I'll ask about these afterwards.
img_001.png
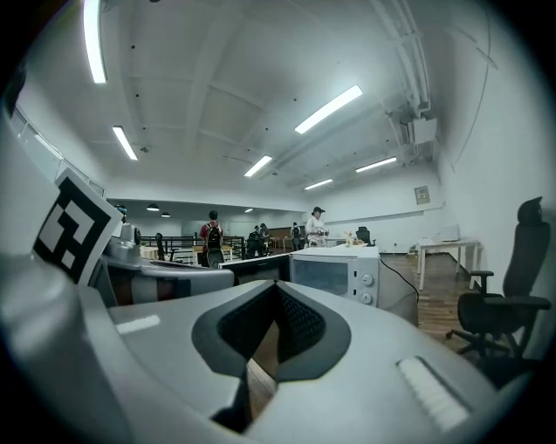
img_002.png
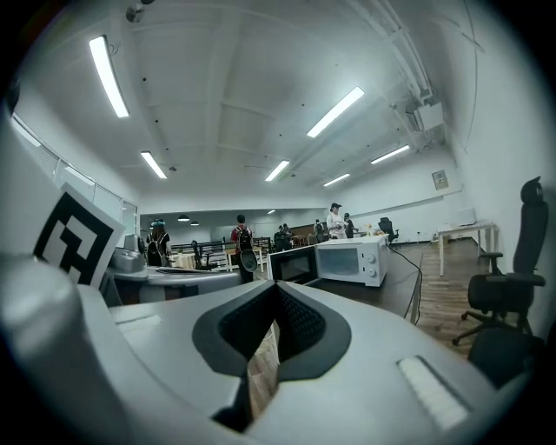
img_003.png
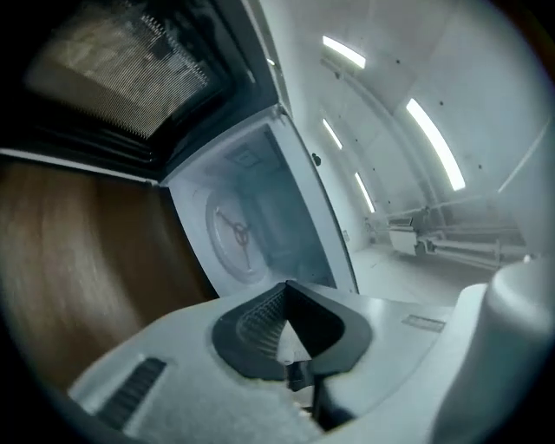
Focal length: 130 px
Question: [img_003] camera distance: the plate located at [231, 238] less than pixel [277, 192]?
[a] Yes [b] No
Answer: a

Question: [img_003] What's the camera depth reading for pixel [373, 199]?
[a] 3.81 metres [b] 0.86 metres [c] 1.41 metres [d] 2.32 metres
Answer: a

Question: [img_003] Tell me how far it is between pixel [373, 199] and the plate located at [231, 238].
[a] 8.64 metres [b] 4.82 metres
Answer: b

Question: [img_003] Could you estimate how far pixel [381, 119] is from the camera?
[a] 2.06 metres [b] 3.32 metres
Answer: a

